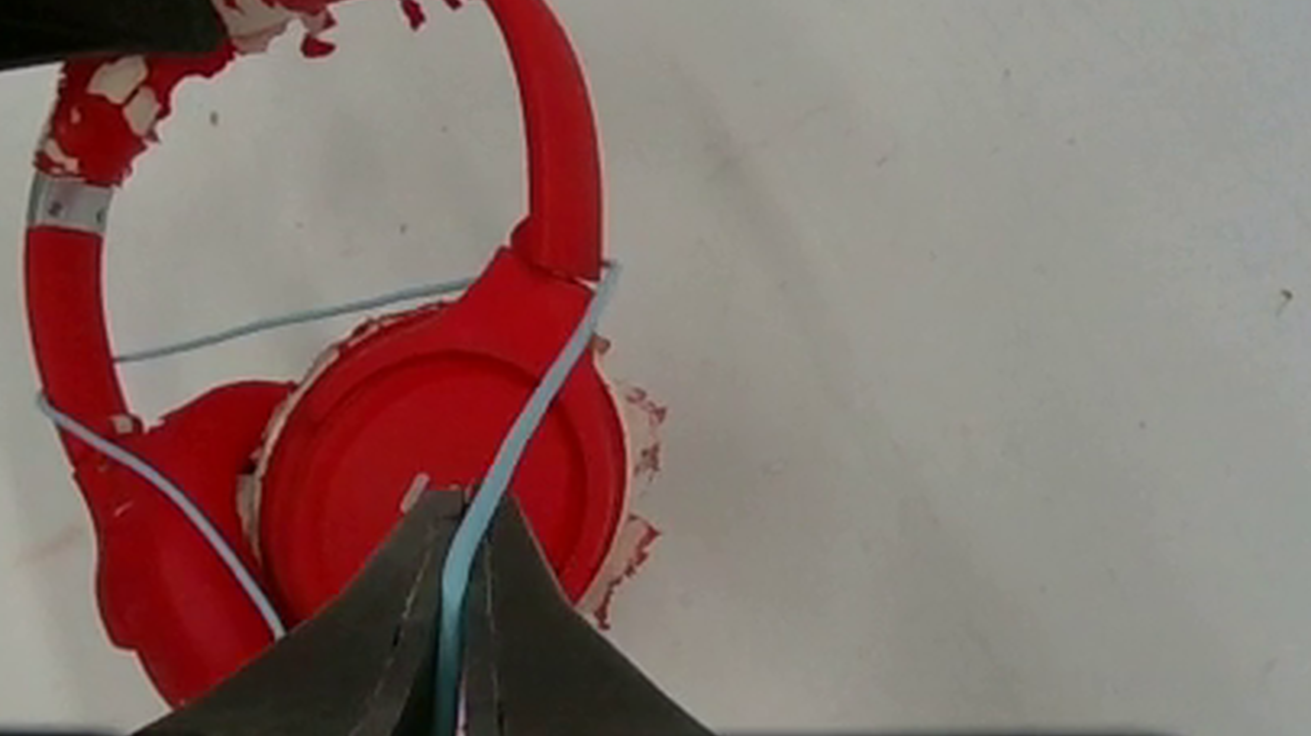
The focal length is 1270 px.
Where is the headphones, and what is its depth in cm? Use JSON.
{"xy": [295, 476], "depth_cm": 26.9}
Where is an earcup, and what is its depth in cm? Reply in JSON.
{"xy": [408, 411], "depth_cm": 26.5}
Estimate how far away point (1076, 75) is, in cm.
47.0
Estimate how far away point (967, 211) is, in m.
0.455
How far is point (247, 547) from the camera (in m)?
0.279
